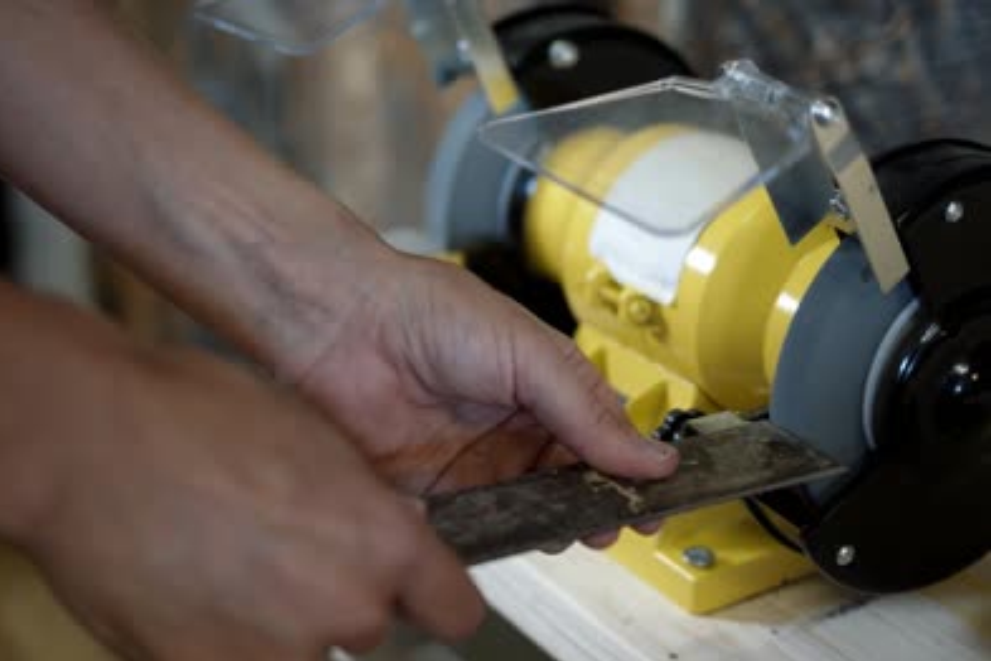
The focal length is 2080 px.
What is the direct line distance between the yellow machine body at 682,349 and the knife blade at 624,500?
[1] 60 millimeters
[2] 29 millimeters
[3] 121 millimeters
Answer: 3
